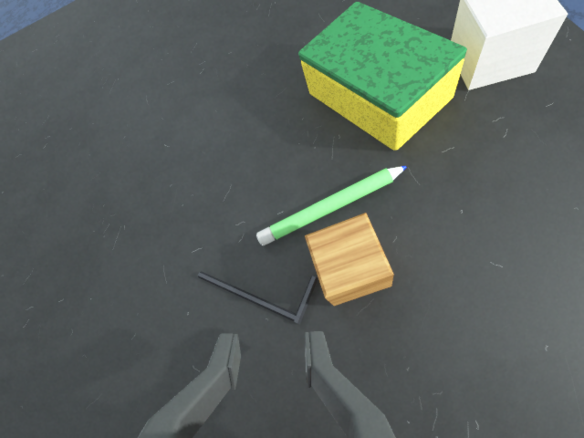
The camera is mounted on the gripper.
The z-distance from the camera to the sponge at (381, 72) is 18 cm.
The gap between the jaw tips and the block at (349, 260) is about 5 cm.
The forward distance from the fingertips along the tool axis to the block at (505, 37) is 10 cm.
